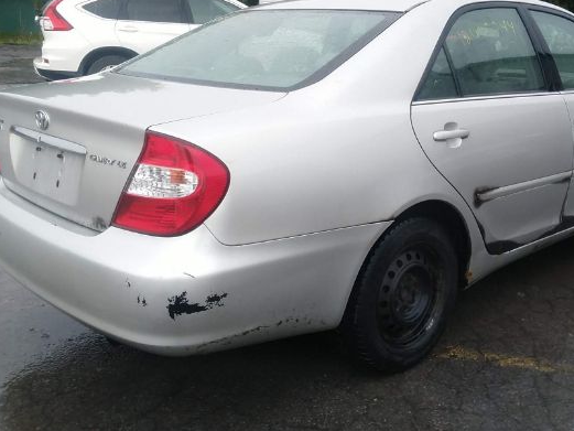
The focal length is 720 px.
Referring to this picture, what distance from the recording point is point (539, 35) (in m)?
3.63

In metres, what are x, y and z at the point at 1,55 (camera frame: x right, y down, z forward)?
(-7.07, -3.98, 18.03)

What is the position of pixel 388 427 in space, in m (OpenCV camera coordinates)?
(0.37, 0.76, 2.63)

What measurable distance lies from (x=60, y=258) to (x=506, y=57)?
224cm

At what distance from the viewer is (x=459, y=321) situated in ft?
11.5

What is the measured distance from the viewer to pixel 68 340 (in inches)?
131

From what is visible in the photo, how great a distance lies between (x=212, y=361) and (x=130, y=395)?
15.4 inches

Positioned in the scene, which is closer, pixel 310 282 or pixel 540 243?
pixel 310 282

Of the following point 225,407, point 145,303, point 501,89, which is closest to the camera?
point 145,303

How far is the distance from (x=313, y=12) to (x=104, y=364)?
6.06 ft

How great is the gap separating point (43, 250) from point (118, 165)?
1.50 feet

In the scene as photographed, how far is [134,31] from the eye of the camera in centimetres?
897

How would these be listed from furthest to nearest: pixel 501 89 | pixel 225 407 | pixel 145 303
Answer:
pixel 501 89 > pixel 225 407 > pixel 145 303

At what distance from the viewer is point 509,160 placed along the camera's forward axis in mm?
3183

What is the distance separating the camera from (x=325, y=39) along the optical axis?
3074 millimetres

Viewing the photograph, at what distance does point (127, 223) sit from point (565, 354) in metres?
1.98

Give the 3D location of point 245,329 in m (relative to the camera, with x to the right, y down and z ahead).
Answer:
(-0.14, 0.37, 2.42)

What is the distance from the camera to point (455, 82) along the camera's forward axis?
3093 millimetres

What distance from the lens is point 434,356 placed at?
3148 millimetres

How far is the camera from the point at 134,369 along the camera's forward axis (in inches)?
121

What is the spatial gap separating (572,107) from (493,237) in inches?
35.9

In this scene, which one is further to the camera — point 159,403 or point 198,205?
point 159,403
